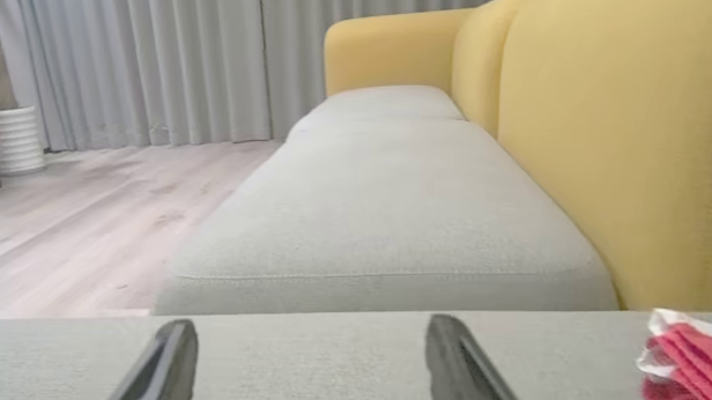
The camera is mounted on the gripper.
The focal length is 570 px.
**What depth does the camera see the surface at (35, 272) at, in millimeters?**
1673 mm

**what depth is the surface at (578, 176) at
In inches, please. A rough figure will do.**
35 in

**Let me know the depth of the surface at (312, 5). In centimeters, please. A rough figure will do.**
380 cm

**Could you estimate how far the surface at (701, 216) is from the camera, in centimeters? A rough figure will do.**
58 cm

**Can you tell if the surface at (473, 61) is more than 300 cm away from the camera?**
no

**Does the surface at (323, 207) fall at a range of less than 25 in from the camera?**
no

